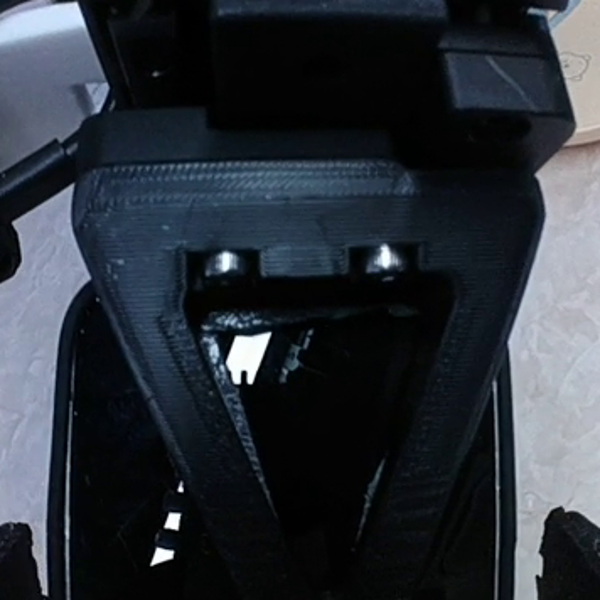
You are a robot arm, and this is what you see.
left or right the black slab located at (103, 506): Left.
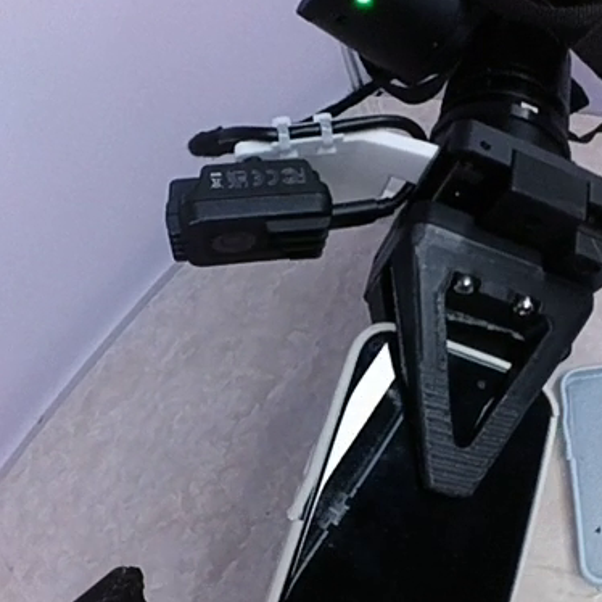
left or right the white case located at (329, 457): Left.
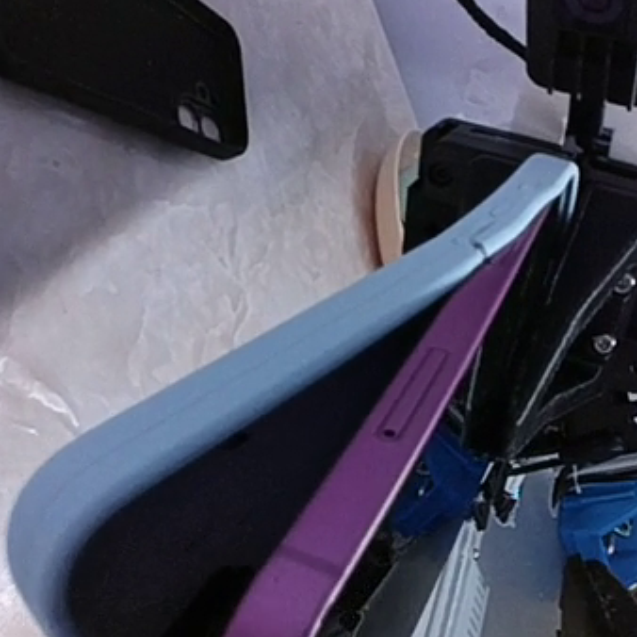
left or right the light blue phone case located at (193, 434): Left.
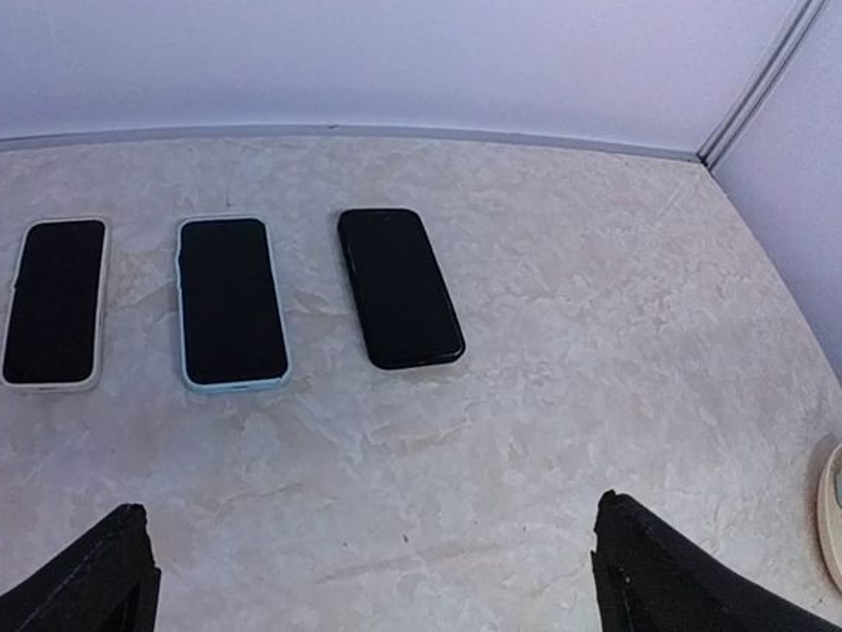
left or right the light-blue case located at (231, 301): Left.
